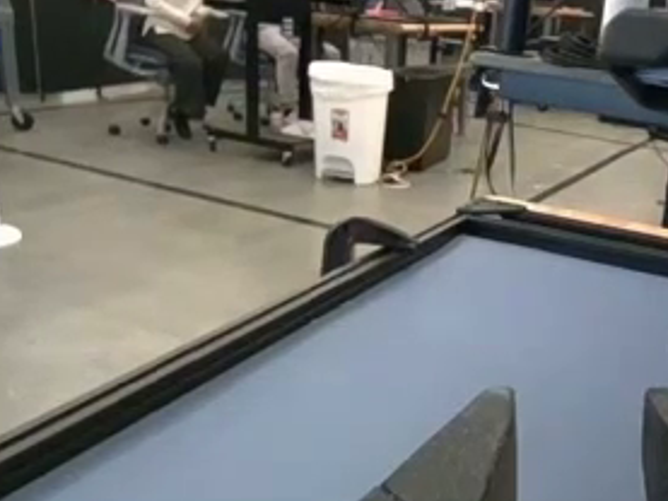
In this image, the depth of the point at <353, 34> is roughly 4.03 meters.
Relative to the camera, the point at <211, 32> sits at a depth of 4.23 meters.
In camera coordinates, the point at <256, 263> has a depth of 2.81 meters.
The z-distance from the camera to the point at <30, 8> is 4.52 meters.
